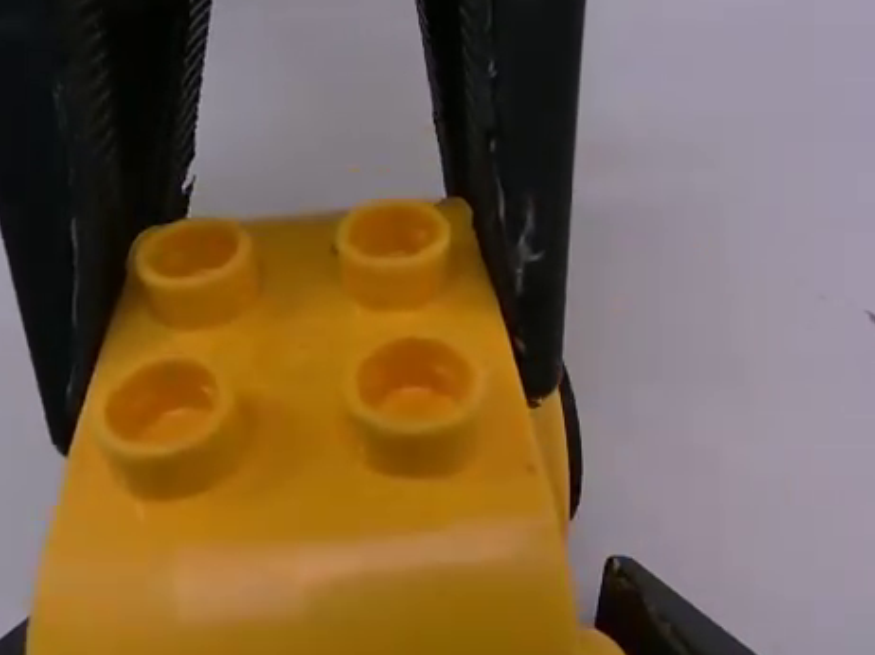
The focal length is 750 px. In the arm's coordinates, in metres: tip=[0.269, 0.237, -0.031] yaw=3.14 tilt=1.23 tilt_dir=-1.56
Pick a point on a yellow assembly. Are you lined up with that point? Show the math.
Yellow assembly: at (302, 551)
Where the gripper would land if it went straight down: (367, 604)
Error right in the picture ≈ -0.003 m
Error up in the picture ≈ -0.015 m (measured parallel to the ground, though from here the point appears above the landing spot)
Picture right, in the arm's axes = (cos(yaw), sin(yaw)) = (cos(3.14), sin(3.14)) = (-1.000, 0.002)
Picture up, in the arm's axes = (-sin(yaw), cos(yaw)) = (-0.002, -1.000)
Move = error right * picture right + error up * picture up = -0.003 * (-1.000, 0.002) + (-0.015) * (-0.002, -1.000) = (0.003, 0.015) m
New position = tip + move = (0.269, 0.237) + (0.003, 0.015) = (0.272, 0.252) m
Distance to move = sqrt(0.003^2 + 0.015^2) = 0.015 m
Lined up (within 0.02 m)? 0.015 < 0.02, so yes
